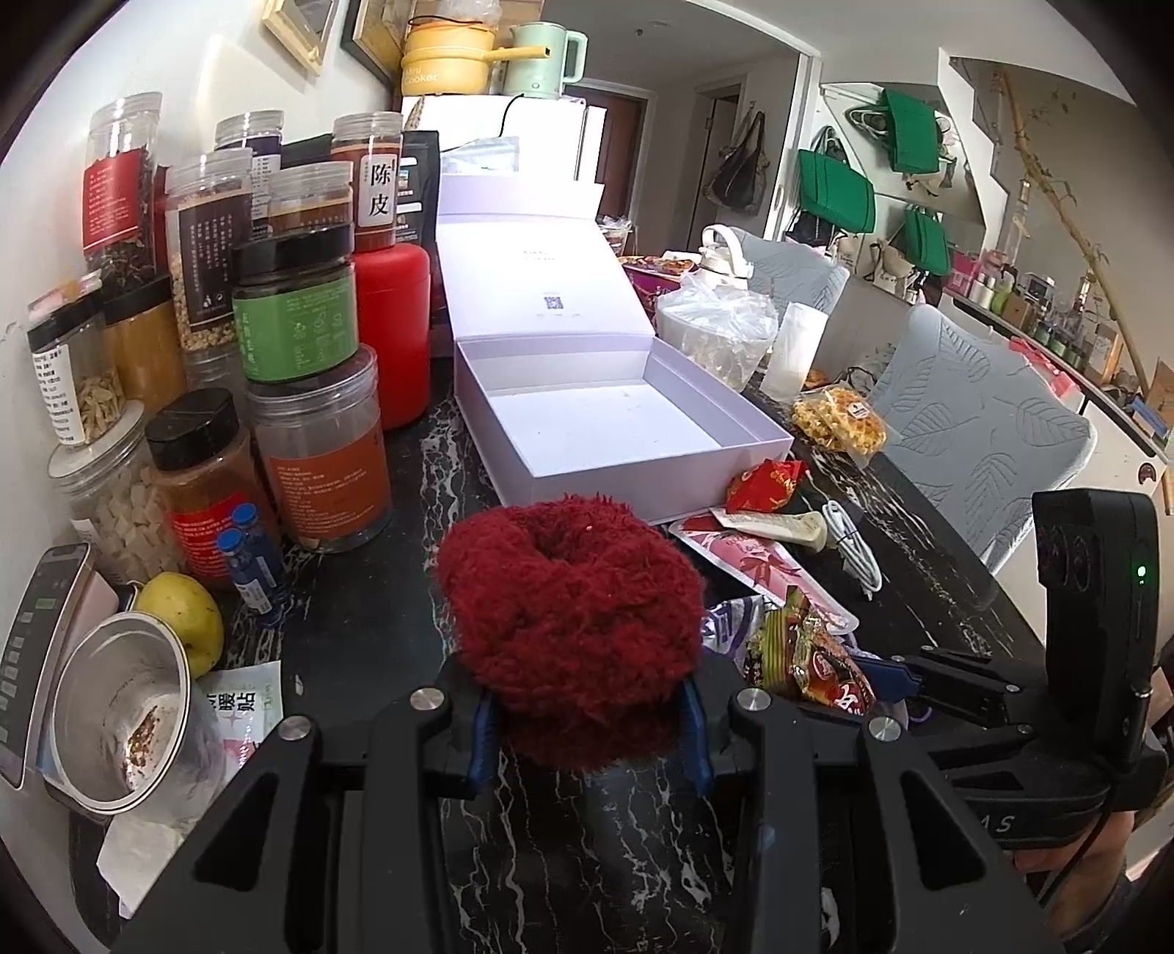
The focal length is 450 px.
Operator: Looking at the front of a transparency of this image, is the fluffy dark red scrunchie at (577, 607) on the left or right of the red bottle at (393, 279)?
A: right B: left
Robot: A
Operator: Making a two-panel strip of the fluffy dark red scrunchie and the red bottle at (393, 279) arranged as they are in the photo, which panel goes on the left, the fluffy dark red scrunchie or the red bottle at (393, 279)?
A: the fluffy dark red scrunchie B: the red bottle
Robot: B
Operator: A rope from the camera is just long enough to reach the fluffy dark red scrunchie. Would it reach the red bottle at (393, 279) too?
A: yes B: no
Robot: B
Operator: If the only one of the red bottle at (393, 279) and the fluffy dark red scrunchie left unmoved is the one nearest the lens, is the red bottle at (393, 279) left unmoved?
A: no B: yes
Robot: A
